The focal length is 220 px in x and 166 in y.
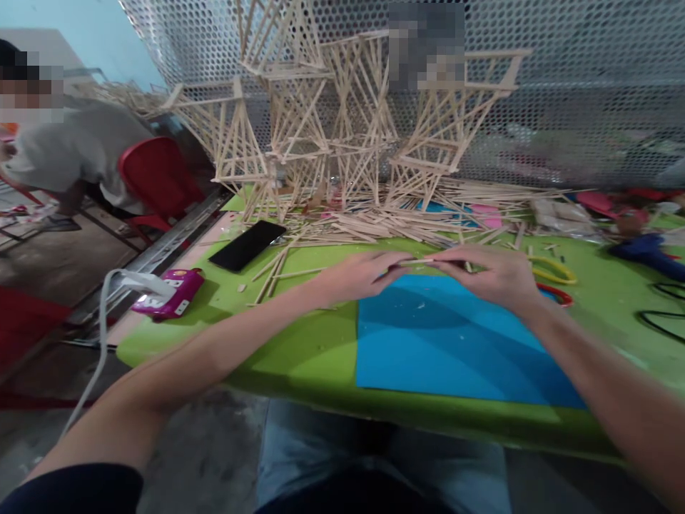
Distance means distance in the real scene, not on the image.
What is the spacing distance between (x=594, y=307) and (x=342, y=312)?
375 millimetres

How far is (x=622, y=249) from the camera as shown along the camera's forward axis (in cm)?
44.1

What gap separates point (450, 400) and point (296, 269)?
314 millimetres

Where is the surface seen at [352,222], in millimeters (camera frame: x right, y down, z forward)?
(20, -100, 488)

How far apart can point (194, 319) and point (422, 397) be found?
1.105 feet

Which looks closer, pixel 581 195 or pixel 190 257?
pixel 190 257

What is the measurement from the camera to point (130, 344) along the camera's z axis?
0.296 meters

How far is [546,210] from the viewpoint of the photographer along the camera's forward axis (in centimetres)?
52.3

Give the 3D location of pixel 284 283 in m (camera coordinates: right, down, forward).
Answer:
(-0.100, 0.060, 0.379)

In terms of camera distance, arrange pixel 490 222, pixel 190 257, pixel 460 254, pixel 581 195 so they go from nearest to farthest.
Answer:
pixel 460 254 → pixel 190 257 → pixel 490 222 → pixel 581 195

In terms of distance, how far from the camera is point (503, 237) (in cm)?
47.3

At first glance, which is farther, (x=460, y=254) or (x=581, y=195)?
(x=581, y=195)

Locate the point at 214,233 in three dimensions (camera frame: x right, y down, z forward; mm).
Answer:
(-288, -70, 485)

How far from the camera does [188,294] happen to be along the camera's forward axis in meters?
0.345

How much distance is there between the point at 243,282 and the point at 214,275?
0.062 metres

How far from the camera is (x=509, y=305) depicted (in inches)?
10.21

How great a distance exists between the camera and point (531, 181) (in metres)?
0.606

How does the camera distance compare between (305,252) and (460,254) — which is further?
(305,252)

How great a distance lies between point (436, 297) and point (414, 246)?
14.3 cm

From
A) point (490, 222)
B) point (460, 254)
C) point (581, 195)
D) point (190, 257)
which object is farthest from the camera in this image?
point (581, 195)

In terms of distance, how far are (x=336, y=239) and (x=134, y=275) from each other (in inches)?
12.90

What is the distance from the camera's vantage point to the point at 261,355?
0.289 metres

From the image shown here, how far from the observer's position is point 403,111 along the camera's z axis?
1.547 feet
